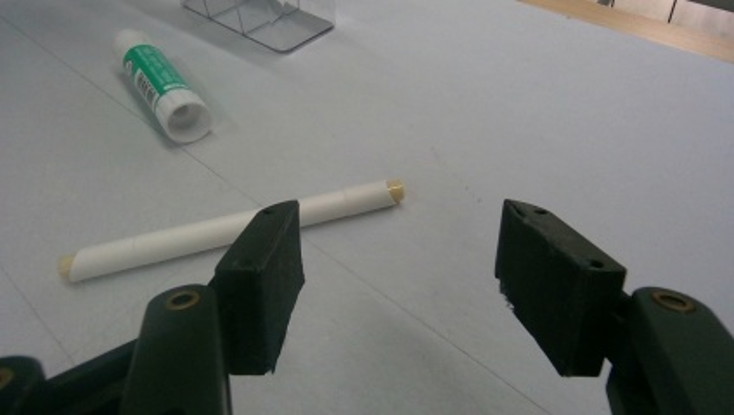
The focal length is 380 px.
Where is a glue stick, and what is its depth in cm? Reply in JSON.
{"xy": [177, 106], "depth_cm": 19.1}
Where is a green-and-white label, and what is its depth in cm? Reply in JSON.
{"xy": [151, 71], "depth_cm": 20.8}
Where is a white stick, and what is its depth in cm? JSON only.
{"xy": [167, 244], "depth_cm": 15.6}
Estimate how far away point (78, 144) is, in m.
0.207
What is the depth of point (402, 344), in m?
0.143
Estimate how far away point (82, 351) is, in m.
0.138
